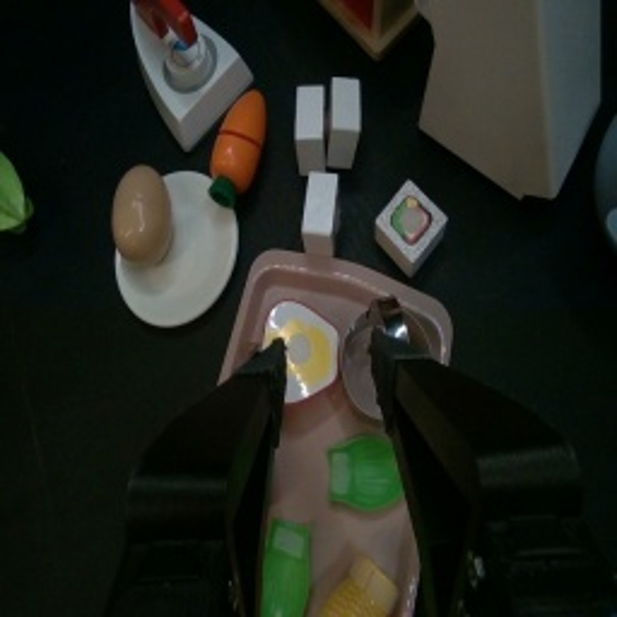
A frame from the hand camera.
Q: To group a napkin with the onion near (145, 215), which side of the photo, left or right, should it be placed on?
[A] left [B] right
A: [A] left
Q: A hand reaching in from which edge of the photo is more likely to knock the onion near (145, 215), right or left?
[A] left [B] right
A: [A] left
